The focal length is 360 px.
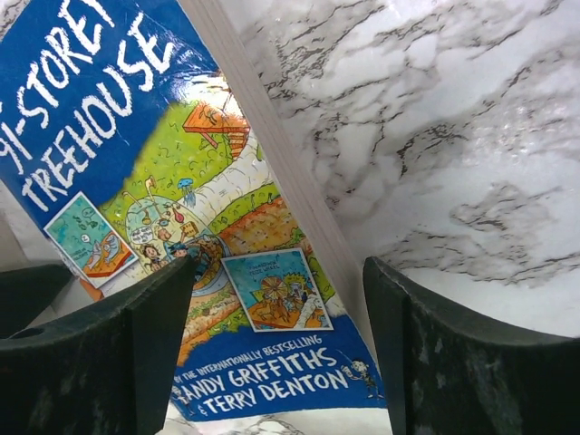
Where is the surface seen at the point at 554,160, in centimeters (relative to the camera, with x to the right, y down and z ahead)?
(9.0, -2.0, 12.1)

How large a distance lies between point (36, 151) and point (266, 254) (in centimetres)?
10.9

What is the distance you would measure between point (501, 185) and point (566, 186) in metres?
0.021

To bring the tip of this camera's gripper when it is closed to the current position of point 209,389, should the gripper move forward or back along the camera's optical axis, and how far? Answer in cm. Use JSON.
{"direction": "forward", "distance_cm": 3.5}

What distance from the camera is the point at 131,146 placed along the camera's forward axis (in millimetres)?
134

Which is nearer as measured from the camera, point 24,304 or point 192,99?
point 192,99

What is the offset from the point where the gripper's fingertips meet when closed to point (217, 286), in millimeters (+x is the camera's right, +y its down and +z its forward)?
(-26, 9, 3)

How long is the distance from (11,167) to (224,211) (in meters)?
0.106

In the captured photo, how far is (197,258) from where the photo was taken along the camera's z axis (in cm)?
14.9

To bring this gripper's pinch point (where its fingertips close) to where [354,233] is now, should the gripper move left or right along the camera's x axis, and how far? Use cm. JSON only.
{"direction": "right", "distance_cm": 3.2}

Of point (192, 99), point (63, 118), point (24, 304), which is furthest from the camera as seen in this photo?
point (24, 304)

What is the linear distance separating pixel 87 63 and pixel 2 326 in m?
0.166

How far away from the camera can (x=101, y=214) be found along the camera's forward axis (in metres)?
0.154

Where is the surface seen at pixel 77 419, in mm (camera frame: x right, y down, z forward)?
(-43, 40, 71)

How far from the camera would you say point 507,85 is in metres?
0.116

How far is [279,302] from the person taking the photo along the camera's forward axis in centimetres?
14.4

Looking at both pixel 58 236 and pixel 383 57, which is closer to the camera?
pixel 383 57

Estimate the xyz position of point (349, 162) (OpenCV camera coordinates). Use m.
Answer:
(0.022, -0.023, 0.141)

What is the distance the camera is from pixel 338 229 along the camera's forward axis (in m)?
0.152

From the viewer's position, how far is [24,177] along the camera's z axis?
0.158 metres

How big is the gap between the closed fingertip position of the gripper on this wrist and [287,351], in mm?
38

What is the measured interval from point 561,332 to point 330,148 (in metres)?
0.123

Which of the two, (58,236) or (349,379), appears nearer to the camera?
(349,379)

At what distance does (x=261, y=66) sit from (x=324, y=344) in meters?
0.113

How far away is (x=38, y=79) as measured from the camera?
5.24 inches

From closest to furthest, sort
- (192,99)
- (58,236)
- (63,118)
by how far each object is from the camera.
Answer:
1. (192,99)
2. (63,118)
3. (58,236)

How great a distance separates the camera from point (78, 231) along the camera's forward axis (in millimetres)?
163
